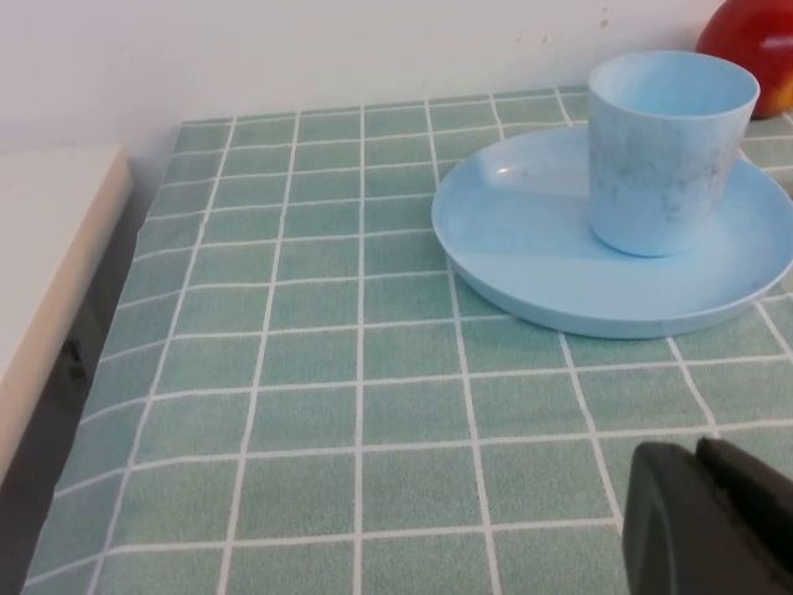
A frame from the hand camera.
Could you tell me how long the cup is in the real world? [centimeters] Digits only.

8.8

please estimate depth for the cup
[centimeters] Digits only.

29.8

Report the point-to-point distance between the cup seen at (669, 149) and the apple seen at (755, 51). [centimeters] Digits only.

14.4

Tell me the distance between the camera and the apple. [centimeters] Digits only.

39.5

